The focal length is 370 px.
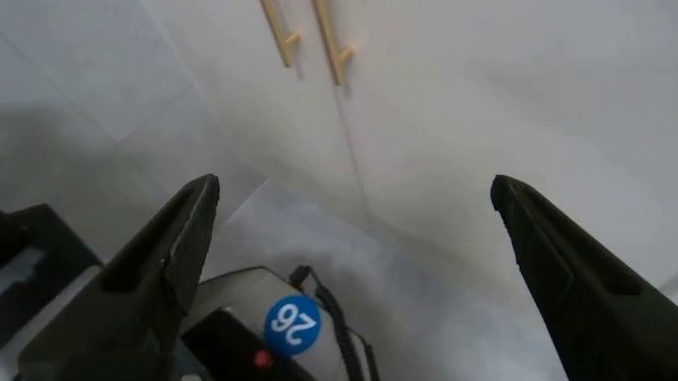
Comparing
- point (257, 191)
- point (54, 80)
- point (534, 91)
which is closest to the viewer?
point (534, 91)

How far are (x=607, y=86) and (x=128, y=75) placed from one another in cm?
73.4

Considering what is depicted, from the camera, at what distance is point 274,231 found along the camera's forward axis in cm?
95.6

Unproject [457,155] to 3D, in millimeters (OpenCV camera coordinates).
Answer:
(116, -34, 360)

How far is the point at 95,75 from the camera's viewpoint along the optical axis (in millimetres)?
630

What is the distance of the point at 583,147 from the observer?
0.868 feet

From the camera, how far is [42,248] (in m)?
0.486

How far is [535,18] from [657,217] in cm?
17.4

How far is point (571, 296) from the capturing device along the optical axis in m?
0.091

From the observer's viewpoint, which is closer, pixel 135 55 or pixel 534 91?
pixel 534 91

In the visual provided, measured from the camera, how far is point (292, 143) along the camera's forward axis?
0.618m

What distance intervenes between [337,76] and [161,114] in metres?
0.529

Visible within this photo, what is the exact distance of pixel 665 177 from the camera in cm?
24.3

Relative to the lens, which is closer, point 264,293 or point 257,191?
point 264,293

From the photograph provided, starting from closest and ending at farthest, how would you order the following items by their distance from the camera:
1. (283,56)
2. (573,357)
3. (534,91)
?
(573,357), (534,91), (283,56)

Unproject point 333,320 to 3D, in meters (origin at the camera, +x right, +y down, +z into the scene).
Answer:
(-0.010, 0.233, 0.645)

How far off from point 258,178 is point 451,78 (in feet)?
2.666

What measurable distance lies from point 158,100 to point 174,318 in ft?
2.471

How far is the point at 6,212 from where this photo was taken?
61.3 cm

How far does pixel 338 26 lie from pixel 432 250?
0.353m

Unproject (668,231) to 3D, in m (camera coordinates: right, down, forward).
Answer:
(0.242, 0.030, 0.270)

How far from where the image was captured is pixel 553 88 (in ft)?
0.813
